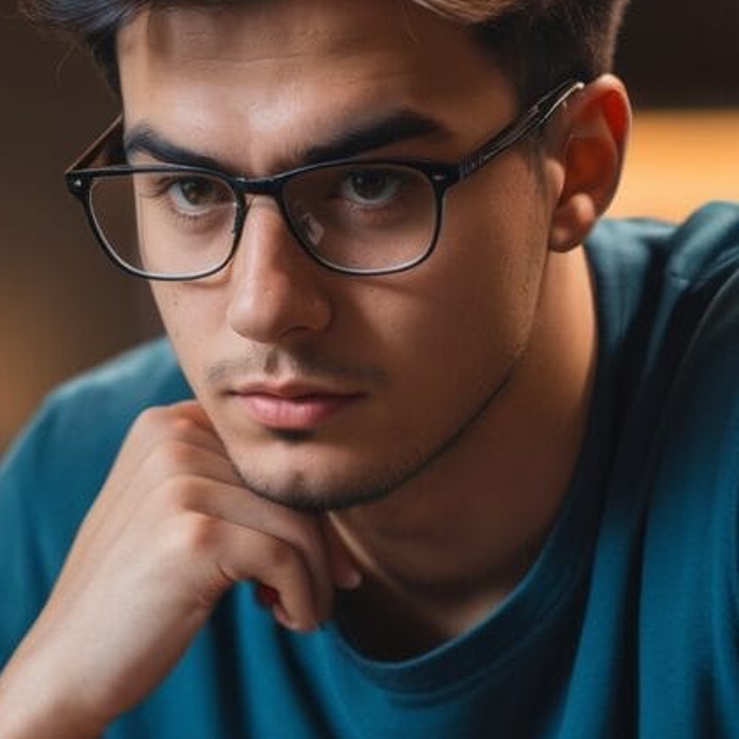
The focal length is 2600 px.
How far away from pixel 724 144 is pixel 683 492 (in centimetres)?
706

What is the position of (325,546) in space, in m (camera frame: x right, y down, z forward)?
(-0.03, 0.11, 1.60)

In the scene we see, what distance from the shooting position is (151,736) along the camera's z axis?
1.76m

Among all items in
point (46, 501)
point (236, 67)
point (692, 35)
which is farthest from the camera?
point (692, 35)

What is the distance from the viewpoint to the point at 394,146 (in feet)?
4.79

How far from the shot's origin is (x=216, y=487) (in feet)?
5.23

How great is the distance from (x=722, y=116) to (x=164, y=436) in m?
7.01

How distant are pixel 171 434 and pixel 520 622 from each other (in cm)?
26

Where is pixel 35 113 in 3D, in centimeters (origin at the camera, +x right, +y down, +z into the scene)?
(-105, -81, 824)

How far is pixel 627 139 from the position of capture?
172cm

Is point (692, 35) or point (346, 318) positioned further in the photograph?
point (692, 35)

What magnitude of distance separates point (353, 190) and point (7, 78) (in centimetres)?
695

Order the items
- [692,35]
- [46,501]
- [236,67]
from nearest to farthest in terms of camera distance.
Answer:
[236,67]
[46,501]
[692,35]

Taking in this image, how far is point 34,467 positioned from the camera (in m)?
1.87

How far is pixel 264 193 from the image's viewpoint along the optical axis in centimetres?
144

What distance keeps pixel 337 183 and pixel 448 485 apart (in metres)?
0.24

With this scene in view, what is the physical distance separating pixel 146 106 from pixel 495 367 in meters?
0.26

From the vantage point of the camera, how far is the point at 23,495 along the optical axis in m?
1.87

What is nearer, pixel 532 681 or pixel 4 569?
pixel 532 681

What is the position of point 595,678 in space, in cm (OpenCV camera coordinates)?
(14, 18, 155)

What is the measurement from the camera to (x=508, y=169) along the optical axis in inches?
60.2

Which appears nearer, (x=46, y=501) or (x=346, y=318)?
(x=346, y=318)

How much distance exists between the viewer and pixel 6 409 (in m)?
8.38
